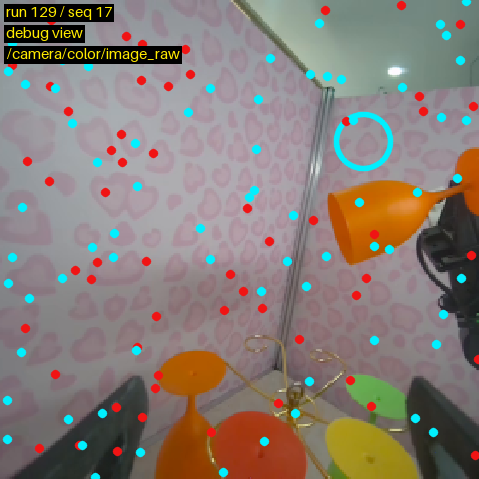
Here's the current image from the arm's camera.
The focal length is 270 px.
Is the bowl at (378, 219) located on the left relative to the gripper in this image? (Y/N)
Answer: N
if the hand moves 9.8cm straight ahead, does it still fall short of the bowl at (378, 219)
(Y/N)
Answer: Y
